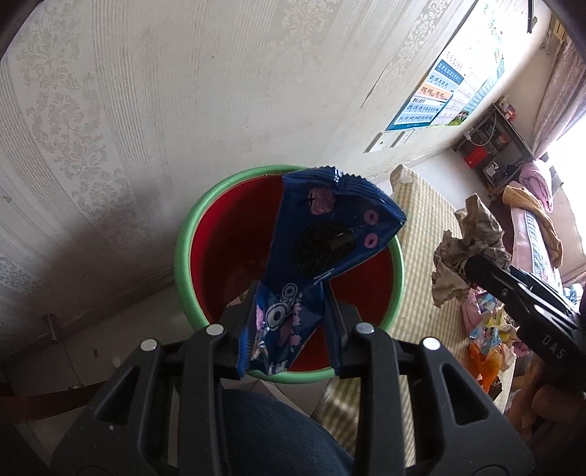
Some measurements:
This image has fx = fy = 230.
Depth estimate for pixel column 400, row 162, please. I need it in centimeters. 102.9 centimeters
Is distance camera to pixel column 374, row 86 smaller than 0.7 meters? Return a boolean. true
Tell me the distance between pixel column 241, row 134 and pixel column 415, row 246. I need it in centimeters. 31.2 centimeters
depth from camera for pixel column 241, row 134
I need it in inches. 11.7 inches
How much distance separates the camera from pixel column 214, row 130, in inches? 10.3 inches
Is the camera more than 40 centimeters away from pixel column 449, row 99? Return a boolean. true
